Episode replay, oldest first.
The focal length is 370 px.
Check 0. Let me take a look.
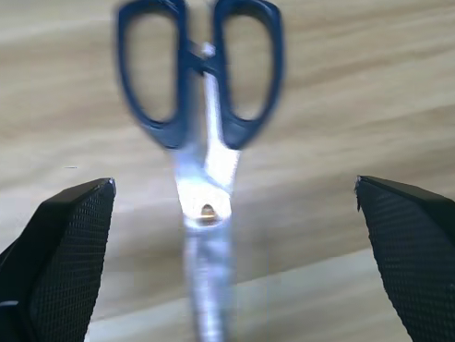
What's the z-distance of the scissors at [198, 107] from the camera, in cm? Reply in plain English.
I'd say 17.7 cm.
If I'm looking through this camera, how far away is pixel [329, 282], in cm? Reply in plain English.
I'd estimate 17.1 cm.
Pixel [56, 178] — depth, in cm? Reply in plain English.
Somewhere near 16.4 cm.
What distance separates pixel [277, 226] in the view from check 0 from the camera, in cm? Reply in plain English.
17.2 cm or so.
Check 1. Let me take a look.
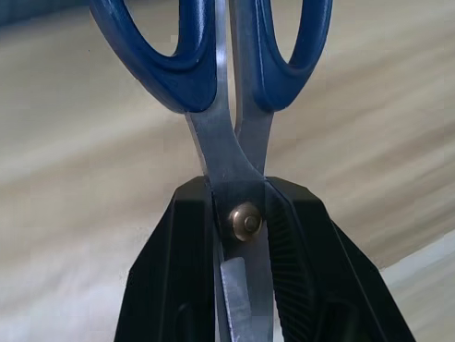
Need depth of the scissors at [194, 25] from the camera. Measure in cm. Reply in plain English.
I'd estimate 8.4 cm.
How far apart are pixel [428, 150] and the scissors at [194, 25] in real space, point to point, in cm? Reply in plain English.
Looks like 20.2 cm.
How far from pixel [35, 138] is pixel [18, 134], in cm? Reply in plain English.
1.0 cm
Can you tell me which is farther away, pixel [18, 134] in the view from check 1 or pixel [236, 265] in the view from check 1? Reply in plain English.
Pixel [18, 134] in the view from check 1, by depth.
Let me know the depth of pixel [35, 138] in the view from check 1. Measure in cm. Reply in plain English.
Close to 20.6 cm.
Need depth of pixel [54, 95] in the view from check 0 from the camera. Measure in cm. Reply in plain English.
That's 17.1 cm.
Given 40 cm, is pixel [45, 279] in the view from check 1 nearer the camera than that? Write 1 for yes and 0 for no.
1
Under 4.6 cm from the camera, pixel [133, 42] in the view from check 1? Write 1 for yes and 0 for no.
0
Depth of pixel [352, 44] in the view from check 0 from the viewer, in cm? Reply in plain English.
Close to 19.6 cm.
